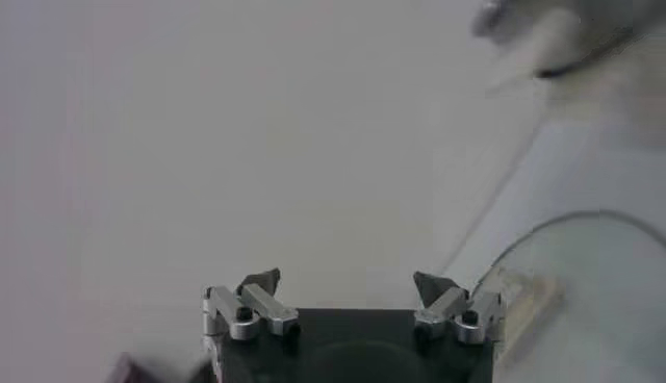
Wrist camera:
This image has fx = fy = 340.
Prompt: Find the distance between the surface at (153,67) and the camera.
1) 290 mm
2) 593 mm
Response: 2

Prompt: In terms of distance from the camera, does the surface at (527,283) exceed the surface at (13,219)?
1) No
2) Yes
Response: 1

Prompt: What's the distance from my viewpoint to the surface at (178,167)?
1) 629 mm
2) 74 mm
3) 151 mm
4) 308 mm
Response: 1

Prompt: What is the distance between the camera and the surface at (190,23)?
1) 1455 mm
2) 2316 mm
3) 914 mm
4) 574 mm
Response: 4

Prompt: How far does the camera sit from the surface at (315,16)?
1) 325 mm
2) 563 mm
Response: 2

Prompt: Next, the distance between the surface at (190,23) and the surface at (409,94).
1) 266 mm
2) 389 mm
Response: 2

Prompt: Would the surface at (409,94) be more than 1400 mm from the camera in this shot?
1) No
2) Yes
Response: 1

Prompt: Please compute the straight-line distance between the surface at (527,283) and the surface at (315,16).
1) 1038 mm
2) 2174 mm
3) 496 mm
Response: 3

